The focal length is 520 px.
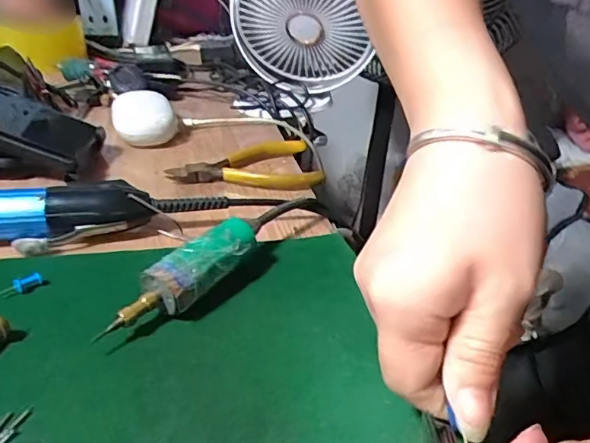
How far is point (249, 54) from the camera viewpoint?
0.591m

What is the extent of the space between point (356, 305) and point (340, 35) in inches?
14.77

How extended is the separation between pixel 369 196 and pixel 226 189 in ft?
2.850

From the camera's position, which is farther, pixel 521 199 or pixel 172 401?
pixel 172 401

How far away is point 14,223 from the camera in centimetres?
31.3

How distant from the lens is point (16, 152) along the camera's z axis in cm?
38.4

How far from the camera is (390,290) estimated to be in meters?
0.179

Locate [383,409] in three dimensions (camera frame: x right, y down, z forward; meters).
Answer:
(0.038, 0.080, 0.223)

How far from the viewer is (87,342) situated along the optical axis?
251mm

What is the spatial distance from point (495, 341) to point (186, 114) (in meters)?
0.478

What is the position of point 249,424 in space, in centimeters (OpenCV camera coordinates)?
(-1.9, 8.3, 21.5)

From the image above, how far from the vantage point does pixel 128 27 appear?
0.924 metres

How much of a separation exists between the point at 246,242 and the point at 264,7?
1.141ft

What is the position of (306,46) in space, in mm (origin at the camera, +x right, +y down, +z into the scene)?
(12, -190, 568)

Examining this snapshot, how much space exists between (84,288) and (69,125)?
0.202 m

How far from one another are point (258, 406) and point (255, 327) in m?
0.050

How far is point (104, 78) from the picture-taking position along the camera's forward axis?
1.892ft

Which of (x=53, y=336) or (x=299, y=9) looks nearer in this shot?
(x=53, y=336)

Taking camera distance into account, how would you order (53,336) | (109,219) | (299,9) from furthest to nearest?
(299,9)
(109,219)
(53,336)

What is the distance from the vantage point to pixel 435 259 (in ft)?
0.584

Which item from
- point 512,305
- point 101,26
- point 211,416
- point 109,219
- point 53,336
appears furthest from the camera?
point 101,26

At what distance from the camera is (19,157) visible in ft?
1.272

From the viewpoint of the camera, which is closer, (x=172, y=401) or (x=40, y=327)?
(x=172, y=401)
